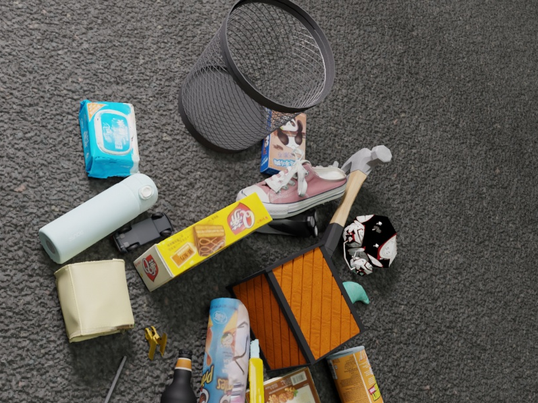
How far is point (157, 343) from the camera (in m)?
0.97
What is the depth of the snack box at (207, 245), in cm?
104.8
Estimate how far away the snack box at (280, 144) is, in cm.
124.0
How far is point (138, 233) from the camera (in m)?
1.02
